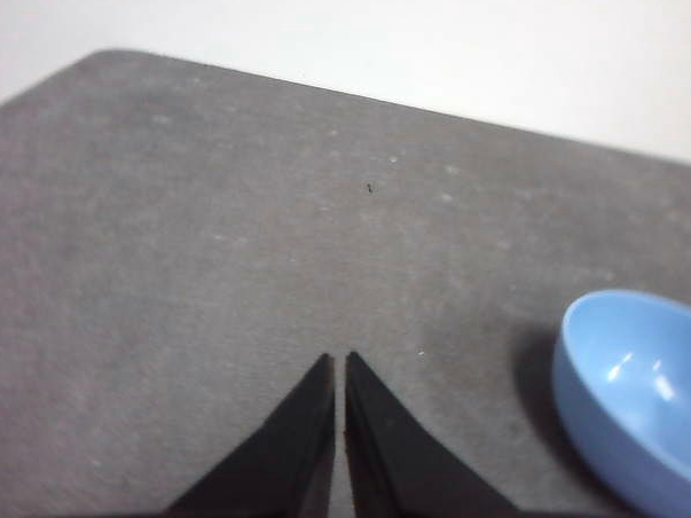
Input: What's the approach distance from the fingertips to the bowl @ x=626, y=354? In inches, please. Round it. Spell it out.
Output: six inches
Input: What is the lateral distance, with direction, from the gripper tips to the bowl @ x=626, y=354? In inches, please. Round it. Spell it out.
Output: right seven inches
